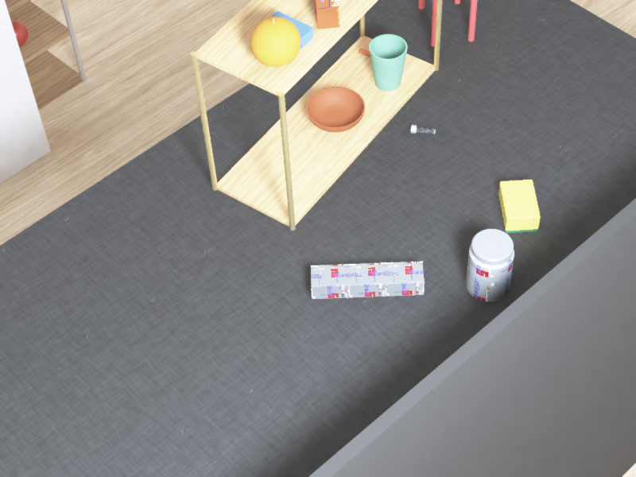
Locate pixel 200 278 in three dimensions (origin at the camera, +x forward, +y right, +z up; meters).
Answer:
(2.030, -0.200, -0.068)

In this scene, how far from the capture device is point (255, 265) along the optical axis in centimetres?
204.3

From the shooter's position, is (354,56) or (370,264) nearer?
(370,264)

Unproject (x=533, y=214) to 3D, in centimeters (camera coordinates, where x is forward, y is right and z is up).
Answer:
(204.0, 37.0, 4.2)

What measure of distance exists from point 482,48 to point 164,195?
2.329ft

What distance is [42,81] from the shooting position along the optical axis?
3.709 metres

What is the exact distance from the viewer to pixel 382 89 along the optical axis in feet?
7.510

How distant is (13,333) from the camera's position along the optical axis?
6.472 feet

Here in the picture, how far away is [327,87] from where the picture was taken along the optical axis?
230.6 centimetres

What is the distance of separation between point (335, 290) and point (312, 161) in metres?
0.310

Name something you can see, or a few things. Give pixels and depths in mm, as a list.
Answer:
- sponge (518, 206): 2053 mm
- cup (388, 60): 2216 mm

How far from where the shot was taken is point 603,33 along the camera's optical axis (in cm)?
238.3

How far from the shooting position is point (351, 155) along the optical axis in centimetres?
218.9

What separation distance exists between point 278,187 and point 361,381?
17.06 inches

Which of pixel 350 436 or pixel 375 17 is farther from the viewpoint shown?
pixel 375 17

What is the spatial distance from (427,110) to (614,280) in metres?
0.549

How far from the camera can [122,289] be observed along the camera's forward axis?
6.632ft

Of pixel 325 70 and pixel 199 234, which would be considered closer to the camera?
pixel 199 234
